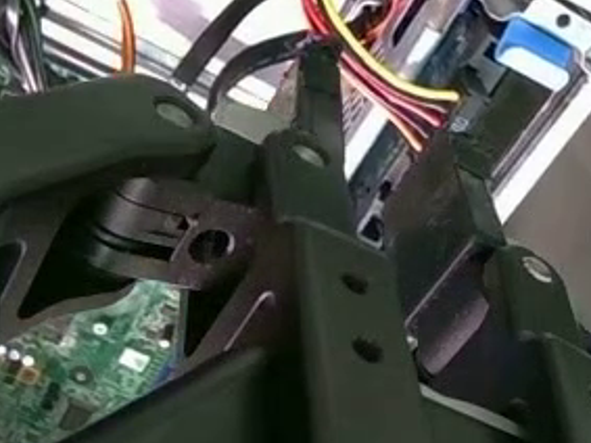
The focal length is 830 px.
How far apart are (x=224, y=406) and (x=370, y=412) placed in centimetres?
1.4

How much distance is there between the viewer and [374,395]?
0.08 meters

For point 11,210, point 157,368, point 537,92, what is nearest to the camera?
point 11,210

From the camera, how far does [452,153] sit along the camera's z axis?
147 millimetres

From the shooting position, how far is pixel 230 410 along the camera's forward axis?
7.7cm

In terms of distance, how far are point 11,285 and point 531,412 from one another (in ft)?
0.20

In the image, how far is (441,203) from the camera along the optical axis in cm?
14.0

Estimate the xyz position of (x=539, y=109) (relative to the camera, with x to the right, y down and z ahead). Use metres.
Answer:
(0.059, -0.027, 0.197)

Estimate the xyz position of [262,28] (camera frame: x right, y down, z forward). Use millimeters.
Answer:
(-14, -80, 343)

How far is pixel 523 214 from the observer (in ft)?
1.10

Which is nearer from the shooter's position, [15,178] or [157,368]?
[15,178]

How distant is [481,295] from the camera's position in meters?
0.12

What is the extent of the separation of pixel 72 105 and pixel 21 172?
0.055ft

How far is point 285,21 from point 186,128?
24.4cm

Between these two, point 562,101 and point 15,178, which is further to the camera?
point 562,101

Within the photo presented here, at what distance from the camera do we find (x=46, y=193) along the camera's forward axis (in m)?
0.09

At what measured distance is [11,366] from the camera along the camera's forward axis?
1.403 feet

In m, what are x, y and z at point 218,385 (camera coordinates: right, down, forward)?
(-0.007, 0.016, 0.079)

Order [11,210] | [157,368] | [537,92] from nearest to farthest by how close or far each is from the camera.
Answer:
[11,210], [537,92], [157,368]

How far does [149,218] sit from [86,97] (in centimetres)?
1.7

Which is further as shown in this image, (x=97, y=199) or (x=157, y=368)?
(x=157, y=368)

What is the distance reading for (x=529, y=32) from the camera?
18.3cm

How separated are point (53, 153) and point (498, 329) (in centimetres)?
6.2
